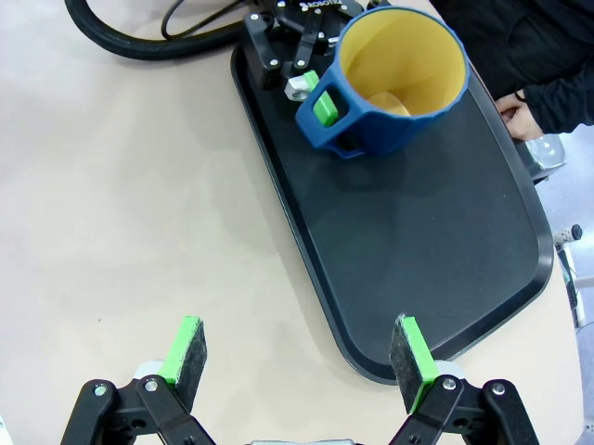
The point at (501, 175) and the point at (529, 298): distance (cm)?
They're about 13.0 cm apart.
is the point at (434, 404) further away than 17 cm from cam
No.
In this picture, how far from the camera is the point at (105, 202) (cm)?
Close to 23.8 cm.
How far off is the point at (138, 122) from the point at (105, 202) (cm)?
Straight line: 7.5 cm.
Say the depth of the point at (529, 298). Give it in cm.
Looks like 27.0 cm.
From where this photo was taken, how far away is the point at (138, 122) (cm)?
I'd estimate 25.6 cm.
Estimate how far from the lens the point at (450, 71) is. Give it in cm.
About 19.5 cm.
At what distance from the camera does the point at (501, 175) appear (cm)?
Estimated at 30.5 cm.
